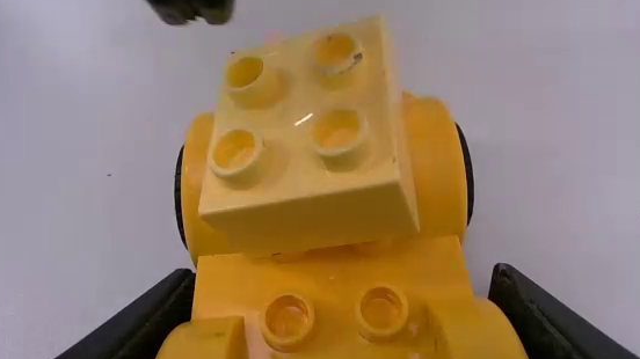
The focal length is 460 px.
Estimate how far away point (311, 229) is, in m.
0.07
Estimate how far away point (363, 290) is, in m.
0.08
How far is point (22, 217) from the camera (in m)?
0.12
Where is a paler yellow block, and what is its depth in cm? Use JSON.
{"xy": [308, 170], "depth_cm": 7.1}
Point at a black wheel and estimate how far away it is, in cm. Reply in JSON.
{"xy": [463, 144], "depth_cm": 9.5}
